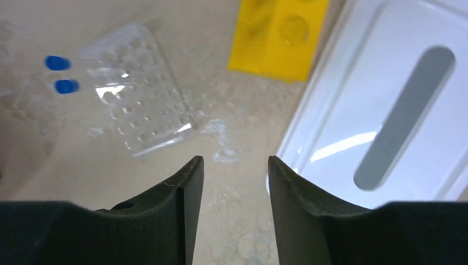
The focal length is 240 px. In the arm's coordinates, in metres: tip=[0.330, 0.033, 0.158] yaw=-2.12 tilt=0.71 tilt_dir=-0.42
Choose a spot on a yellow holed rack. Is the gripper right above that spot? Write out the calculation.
Yellow holed rack: pixel (275, 41)
Going straight down, the gripper lands at: (249, 126)
Gap right in the picture ≈ 0.024 m
Gap up in the picture ≈ 0.079 m
Picture right, in the arm's axes = (cos(yaw), sin(yaw)) = (cos(-2.12), sin(-2.12)) = (-0.522, -0.853)
Picture up, in the arm's axes = (-sin(yaw), cos(yaw)) = (0.853, -0.522)
Move = gap right · picture right + gap up · picture up = 0.024 · (-0.522, -0.853) + 0.079 · (0.853, -0.522) = (0.055, -0.062) m
Target = tip + move = (0.330, 0.033) + (0.055, -0.062) = (0.385, -0.029) m
Length of the move = √(0.055² + (-0.062)²) = 0.083 m
Lined up (within 0.02 m)? 0.083 ≥ 0.02, so no
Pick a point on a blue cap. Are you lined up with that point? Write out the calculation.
Blue cap: pixel (57, 63)
Going straight down, the gripper lands at: (249, 126)
Gap right in the picture ≈ -0.166 m
Gap up in the picture ≈ 0.066 m
Picture right, in the arm's axes = (cos(yaw), sin(yaw)) = (cos(-2.12), sin(-2.12)) = (-0.522, -0.853)
Picture up, in the arm's axes = (-sin(yaw), cos(yaw)) = (0.853, -0.522)
Move = gap right · picture right + gap up · picture up = -0.166 · (-0.522, -0.853) + 0.066 · (0.853, -0.522) = (0.143, 0.107) m
Target = tip + move = (0.330, 0.033) + (0.143, 0.107) = (0.473, 0.140) m
Length of the move = √(0.143² + 0.107²) = 0.179 m
Lined up (within 0.02 m)? 0.179 ≥ 0.02, so no
